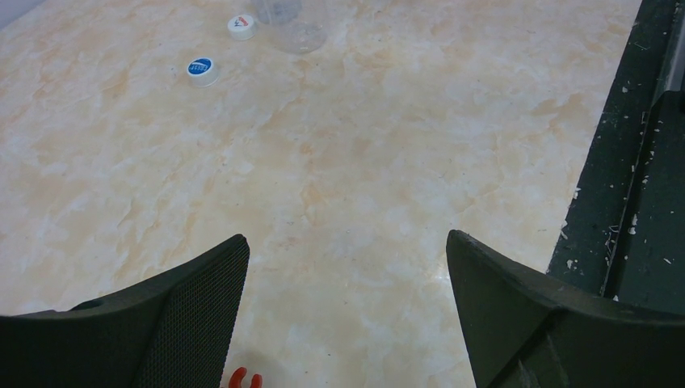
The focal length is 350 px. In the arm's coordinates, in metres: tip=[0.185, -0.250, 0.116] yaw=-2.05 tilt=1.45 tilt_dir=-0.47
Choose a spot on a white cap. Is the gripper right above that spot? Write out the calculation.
White cap: at (241, 24)
Going straight down, the gripper lands at: (366, 306)
Gap right in the picture ~ -0.130 m
Gap up in the picture ~ 0.311 m
Picture right, in the arm's axes = (cos(yaw), sin(yaw)) = (cos(-2.05), sin(-2.05)) = (-0.461, -0.887)
Picture up, in the arm's axes = (-sin(yaw), cos(yaw)) = (0.887, -0.461)
Move = gap right * picture right + gap up * picture up = -0.130 * (-0.461, -0.887) + 0.311 * (0.887, -0.461) = (0.336, -0.028) m
Target = tip + move = (0.185, -0.250) + (0.336, -0.028) = (0.521, -0.278) m
Distance to move = sqrt(0.336**2 + (-0.028)**2) = 0.337 m
Lined up (within 0.02 m)? 0.337 >= 0.02, so no
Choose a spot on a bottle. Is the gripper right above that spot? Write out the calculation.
Bottle: at (293, 18)
Going straight down, the gripper lands at: (366, 306)
Gap right in the picture ~ -0.074 m
Gap up in the picture ~ 0.332 m
Picture right, in the arm's axes = (cos(yaw), sin(yaw)) = (cos(-2.05), sin(-2.05)) = (-0.461, -0.887)
Picture up, in the arm's axes = (-sin(yaw), cos(yaw)) = (0.887, -0.461)
Move = gap right * picture right + gap up * picture up = -0.074 * (-0.461, -0.887) + 0.332 * (0.887, -0.461) = (0.329, -0.087) m
Target = tip + move = (0.185, -0.250) + (0.329, -0.087) = (0.514, -0.337) m
Distance to move = sqrt(0.329**2 + (-0.087)**2) = 0.340 m
Lined up (within 0.02 m)? 0.340 >= 0.02, so no
